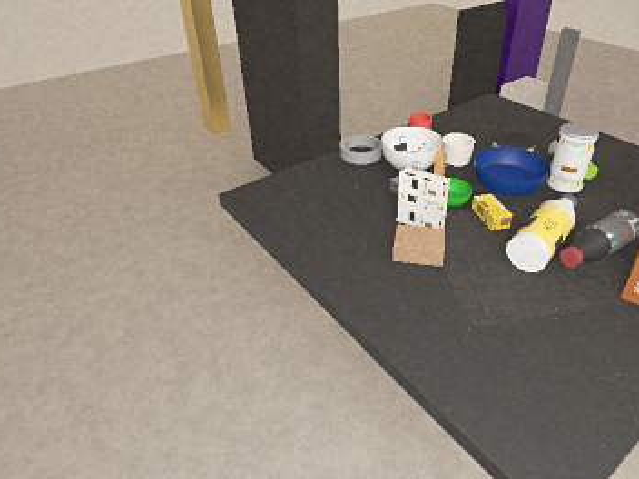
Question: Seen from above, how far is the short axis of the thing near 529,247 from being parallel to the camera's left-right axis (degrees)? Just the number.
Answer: 44

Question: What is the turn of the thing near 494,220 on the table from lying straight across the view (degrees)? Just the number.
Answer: 76

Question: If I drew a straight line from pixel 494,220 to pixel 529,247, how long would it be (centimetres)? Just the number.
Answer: 10.5

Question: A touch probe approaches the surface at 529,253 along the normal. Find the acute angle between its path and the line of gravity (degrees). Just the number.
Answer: 90

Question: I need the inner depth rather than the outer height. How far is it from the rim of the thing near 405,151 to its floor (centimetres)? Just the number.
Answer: 5.7

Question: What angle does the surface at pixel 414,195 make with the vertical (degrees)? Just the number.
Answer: 0

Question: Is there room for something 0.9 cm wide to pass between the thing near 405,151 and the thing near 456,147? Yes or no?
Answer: yes

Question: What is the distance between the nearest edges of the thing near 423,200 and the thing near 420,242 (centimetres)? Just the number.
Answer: 2.1

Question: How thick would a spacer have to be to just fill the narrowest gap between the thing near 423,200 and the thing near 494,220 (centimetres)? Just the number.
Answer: 7.5

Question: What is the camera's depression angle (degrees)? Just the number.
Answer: 38

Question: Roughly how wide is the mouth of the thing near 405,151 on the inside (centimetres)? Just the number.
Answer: 11.9

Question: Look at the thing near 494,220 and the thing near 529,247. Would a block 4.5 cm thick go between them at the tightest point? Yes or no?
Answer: no

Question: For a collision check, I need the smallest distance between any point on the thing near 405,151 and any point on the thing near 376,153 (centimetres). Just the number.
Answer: 1.6

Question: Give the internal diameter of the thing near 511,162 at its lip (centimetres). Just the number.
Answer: 13.9

